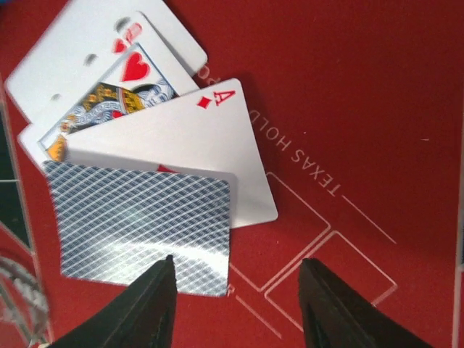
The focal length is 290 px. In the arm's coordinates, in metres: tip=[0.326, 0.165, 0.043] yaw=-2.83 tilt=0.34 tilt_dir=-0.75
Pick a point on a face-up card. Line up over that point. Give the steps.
Face-up card: pixel (55, 61)
Where the gripper would land: (249, 237)
Error right in the image ~ -0.090 m
Error up in the image ~ 0.079 m
Image right, in the arm's axes = (cos(yaw), sin(yaw)) = (cos(-2.83), sin(-2.83)) = (-0.952, -0.307)
Image up, in the arm's axes = (-sin(yaw), cos(yaw)) = (0.307, -0.952)
Move = error right * image right + error up * image up = -0.090 * (-0.952, -0.307) + 0.079 * (0.307, -0.952) = (0.110, -0.048) m
New position = tip + move = (0.326, 0.165) + (0.110, -0.048) = (0.436, 0.117) m
Distance to move = sqrt(0.110**2 + (-0.048)**2) = 0.120 m
Already lined up (within 0.02 m)? 0.120 >= 0.02, so no
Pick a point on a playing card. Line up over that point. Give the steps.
Playing card: pixel (146, 76)
Where the gripper would land: (249, 237)
Error right in the image ~ -0.044 m
Error up in the image ~ 0.070 m
Image right, in the arm's axes = (cos(yaw), sin(yaw)) = (cos(-2.83), sin(-2.83)) = (-0.952, -0.307)
Image up, in the arm's axes = (-sin(yaw), cos(yaw)) = (0.307, -0.952)
Move = error right * image right + error up * image up = -0.044 * (-0.952, -0.307) + 0.070 * (0.307, -0.952) = (0.063, -0.053) m
New position = tip + move = (0.326, 0.165) + (0.063, -0.053) = (0.389, 0.112) m
Distance to move = sqrt(0.063**2 + (-0.053)**2) = 0.082 m
Already lined up (within 0.02 m)? 0.082 >= 0.02, so no
